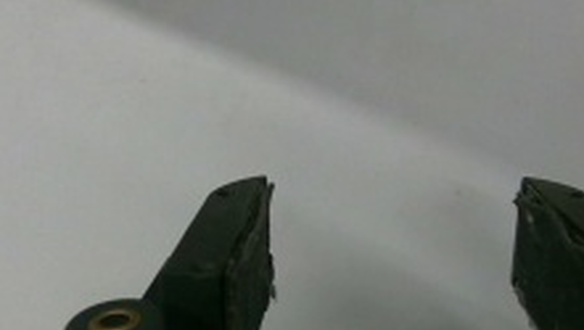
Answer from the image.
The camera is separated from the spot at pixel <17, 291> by 132mm.
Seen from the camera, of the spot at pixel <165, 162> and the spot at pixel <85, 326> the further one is the spot at pixel <165, 162>.
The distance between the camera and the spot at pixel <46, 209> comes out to 142mm.
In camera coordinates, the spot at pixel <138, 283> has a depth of 130mm.
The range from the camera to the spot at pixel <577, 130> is 139mm.
